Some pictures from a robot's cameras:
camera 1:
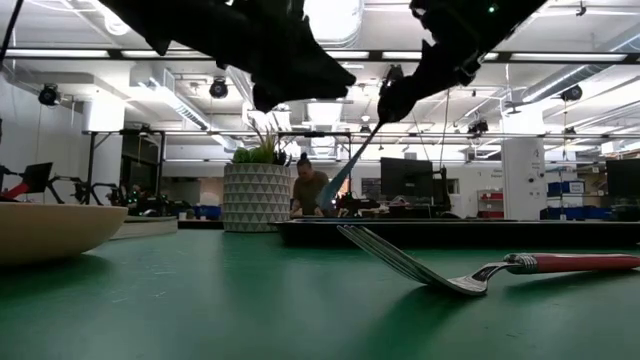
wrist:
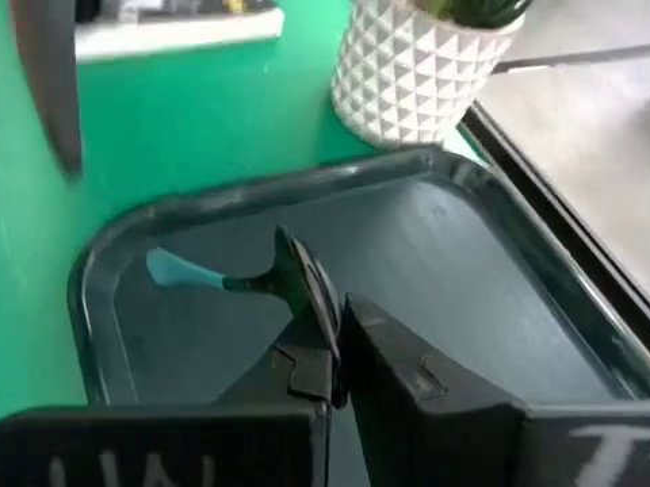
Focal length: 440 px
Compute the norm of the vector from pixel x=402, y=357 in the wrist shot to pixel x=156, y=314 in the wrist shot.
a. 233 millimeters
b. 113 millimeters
a.
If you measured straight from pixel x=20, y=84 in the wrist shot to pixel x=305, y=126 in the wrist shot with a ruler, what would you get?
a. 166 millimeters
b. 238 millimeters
b.
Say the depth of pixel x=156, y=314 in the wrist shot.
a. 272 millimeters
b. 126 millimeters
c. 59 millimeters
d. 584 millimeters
a.
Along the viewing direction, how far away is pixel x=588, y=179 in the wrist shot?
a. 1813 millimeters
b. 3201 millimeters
a.
